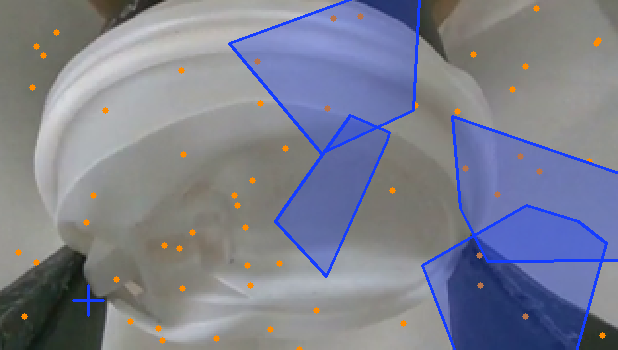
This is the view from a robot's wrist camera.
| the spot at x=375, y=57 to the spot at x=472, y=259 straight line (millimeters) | 43 |
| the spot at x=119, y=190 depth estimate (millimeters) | 113 |
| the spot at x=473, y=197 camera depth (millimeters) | 121 |
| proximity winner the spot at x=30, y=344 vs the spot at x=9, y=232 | spot at x=30, y=344 |
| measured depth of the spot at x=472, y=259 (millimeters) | 130 |
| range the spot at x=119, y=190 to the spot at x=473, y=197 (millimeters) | 58 |
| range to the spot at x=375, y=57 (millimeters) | 108 |
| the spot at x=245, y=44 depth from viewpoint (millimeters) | 105 |
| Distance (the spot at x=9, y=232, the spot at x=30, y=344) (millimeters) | 173 |
